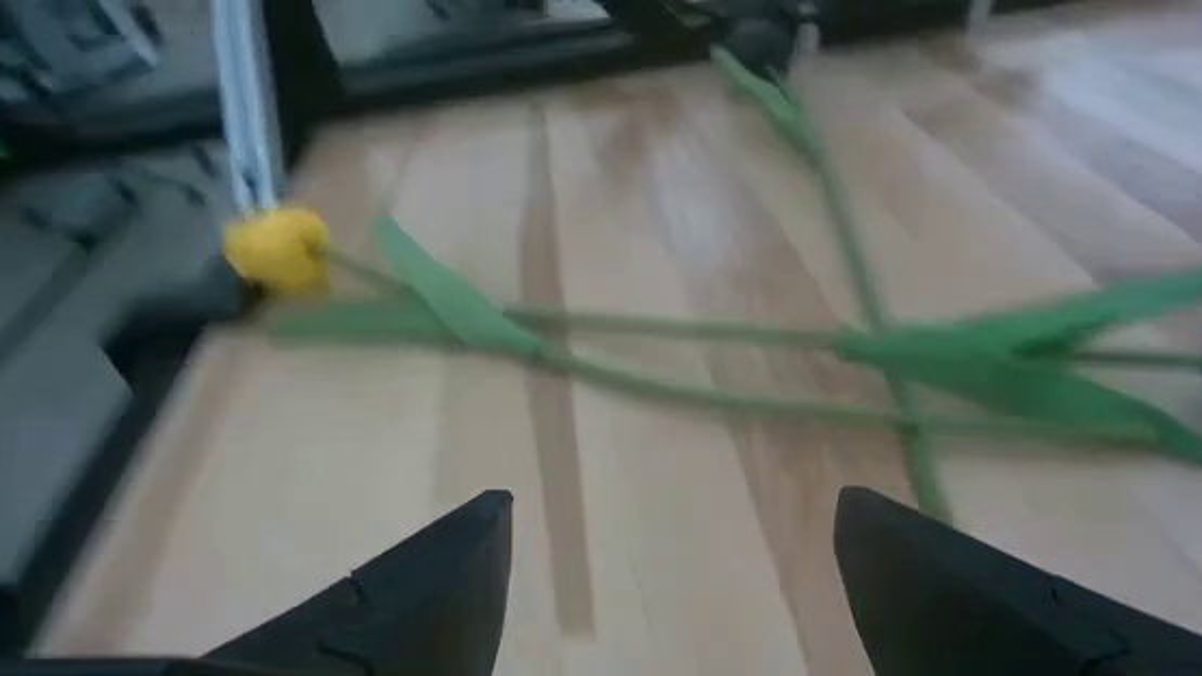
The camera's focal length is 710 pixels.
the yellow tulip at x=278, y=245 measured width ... 4 cm
